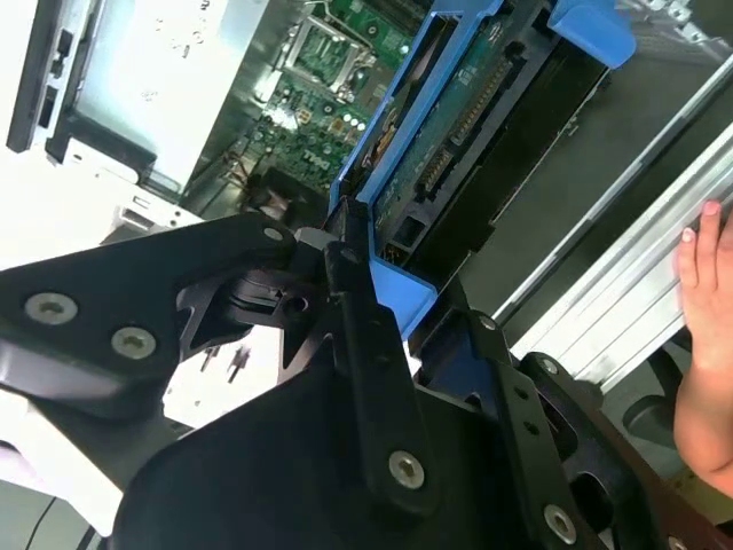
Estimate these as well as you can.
Is the surface at (148, 355) out past 4 centimeters from the camera?
A: Yes
B: No
A
Is the surface at (584, 410) out past 20 centimeters from the camera?
A: No
B: Yes
A
Is the surface at (706, 384) out past 30 centimeters from the camera?
A: Yes
B: No
A
Is the surface at (209, 147) out past 70 centimeters from the camera?
A: No
B: Yes
A
Is the surface at (488, 148) out past 19 centimeters from the camera?
A: No
B: Yes
A
Is the surface at (623, 461) out past 6 centimeters from the camera?
A: No
B: Yes
B
How far are the surface at (706, 384) and the surface at (148, 355) from each other?
A: 34.3 centimeters
B: 17.6 centimeters
C: 67.1 centimeters
D: 9.0 centimeters
C
From the surface at (488, 148), how far is the surface at (362, 257)?
A: 6.5 centimeters
B: 1.9 centimeters
C: 2.9 centimeters
D: 4.3 centimeters
D
